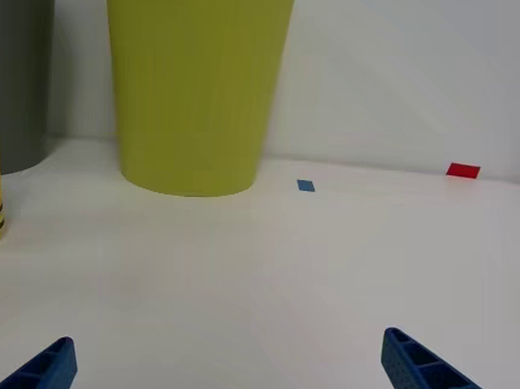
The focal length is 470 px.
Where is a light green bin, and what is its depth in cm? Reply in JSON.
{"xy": [196, 58], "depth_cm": 42.8}
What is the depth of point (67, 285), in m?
0.32
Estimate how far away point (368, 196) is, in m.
0.55
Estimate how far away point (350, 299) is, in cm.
34.4
